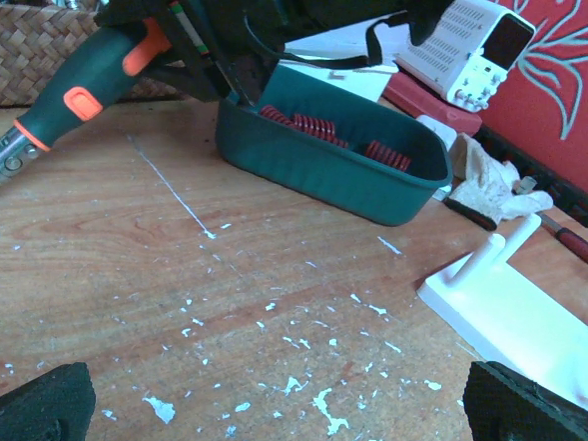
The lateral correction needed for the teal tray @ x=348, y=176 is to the right.
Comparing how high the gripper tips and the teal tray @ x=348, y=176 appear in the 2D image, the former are lower.
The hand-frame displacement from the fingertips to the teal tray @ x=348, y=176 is 64mm to the right, 26mm down and 279mm forward.
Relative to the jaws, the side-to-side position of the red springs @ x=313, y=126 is 40mm to the right.
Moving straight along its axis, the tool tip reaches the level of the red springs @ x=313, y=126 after 398mm.
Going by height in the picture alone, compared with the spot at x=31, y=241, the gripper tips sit lower.
